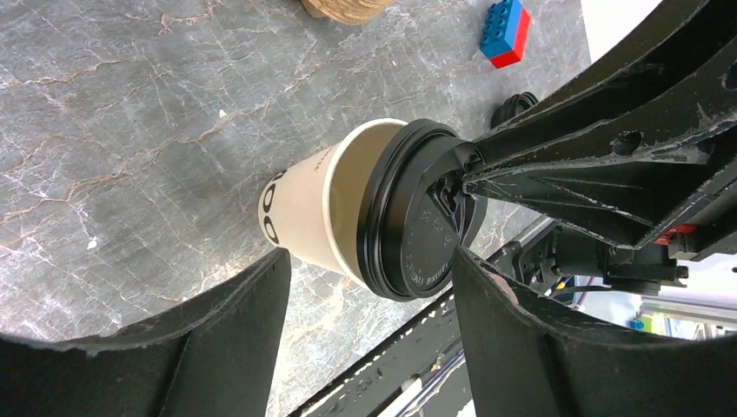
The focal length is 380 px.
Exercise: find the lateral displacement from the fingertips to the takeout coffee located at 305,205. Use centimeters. Left: 3.2cm
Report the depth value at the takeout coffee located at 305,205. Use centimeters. 18.4cm
